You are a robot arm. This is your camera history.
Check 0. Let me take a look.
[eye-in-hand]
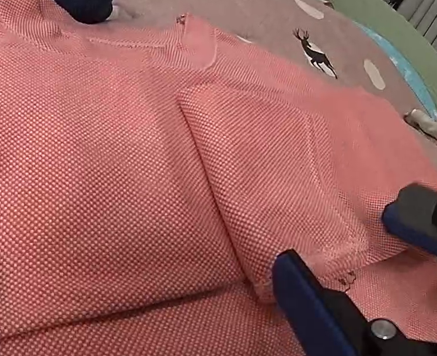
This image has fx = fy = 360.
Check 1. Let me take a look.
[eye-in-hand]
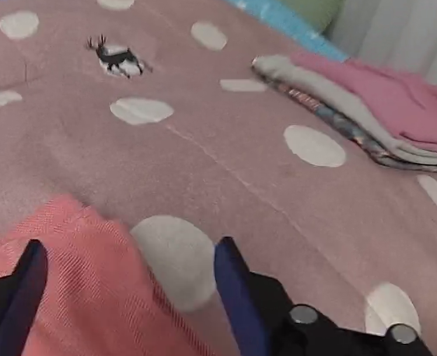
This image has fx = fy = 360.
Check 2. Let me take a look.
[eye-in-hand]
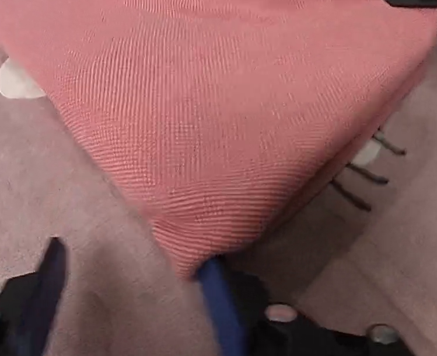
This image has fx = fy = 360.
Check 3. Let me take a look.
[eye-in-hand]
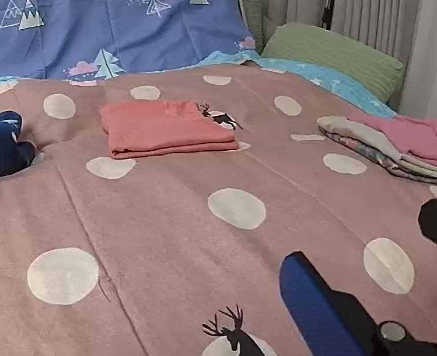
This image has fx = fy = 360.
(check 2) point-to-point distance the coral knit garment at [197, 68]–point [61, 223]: 8.6 cm
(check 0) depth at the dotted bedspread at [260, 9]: 53.8 cm
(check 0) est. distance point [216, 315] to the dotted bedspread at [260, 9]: 52.8 cm
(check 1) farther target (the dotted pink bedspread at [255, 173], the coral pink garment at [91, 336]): The dotted pink bedspread
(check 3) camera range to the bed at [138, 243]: 35.3 cm
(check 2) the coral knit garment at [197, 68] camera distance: 14.0 cm
